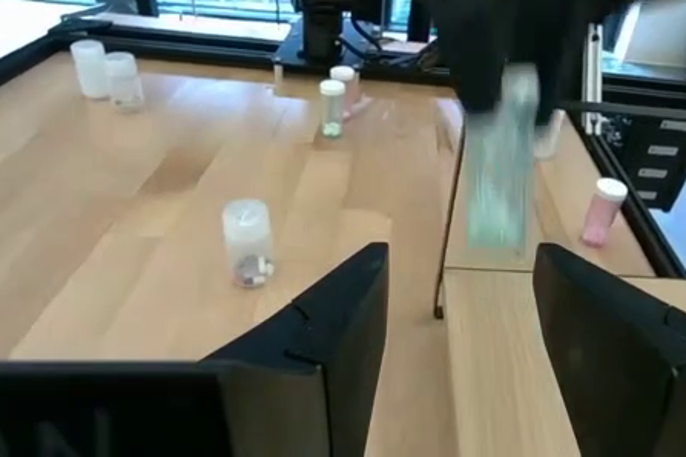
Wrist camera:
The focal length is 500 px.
Q: For the next grasp on the pinkish bottle at x=613, y=189, shift left or shift right?
A: right
Q: How far forward of the tool tip is the pinkish bottle at x=613, y=189, along the tool axis? I need it in cm. Roughly is fine.
A: approximately 31 centimetres
